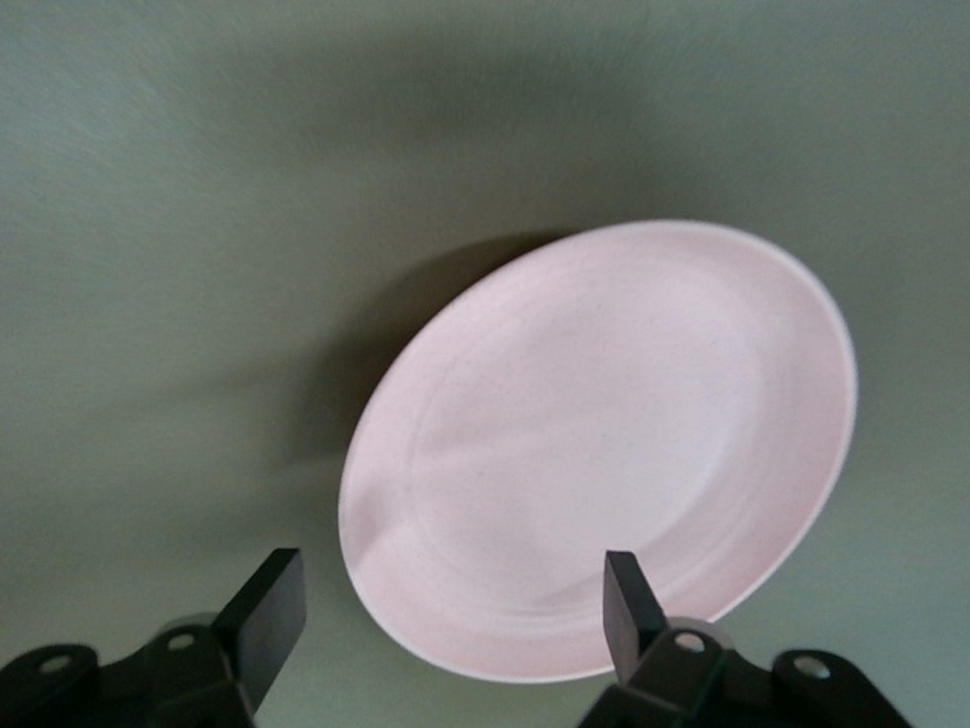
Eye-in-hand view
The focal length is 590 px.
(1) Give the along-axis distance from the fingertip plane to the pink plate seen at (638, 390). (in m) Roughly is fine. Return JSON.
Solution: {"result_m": 0.07}
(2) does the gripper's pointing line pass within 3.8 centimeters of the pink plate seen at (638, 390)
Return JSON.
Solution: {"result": false}
